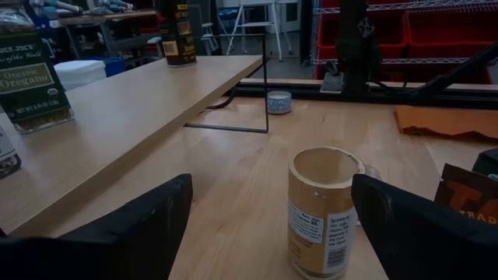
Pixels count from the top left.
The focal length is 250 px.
how far away is the tan canister seen at column 325, row 210 from the camera in this shot
Report lengths in centimetres. No need to be exact.
=> 19 cm
What lateral offset separates the tan canister seen at column 325, row 210 from the gripper's fingertips? Report lengths in centimetres. No need to be exact.
=> Right: 5 cm
